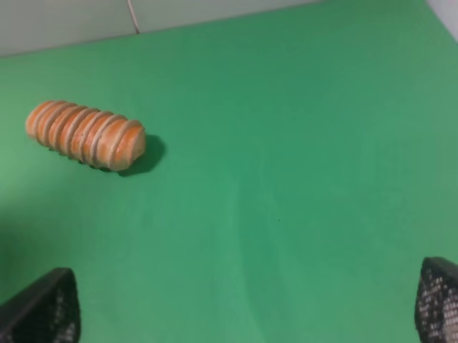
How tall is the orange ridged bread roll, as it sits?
about 1.8 in

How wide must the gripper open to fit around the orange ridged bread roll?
about 2.4 in

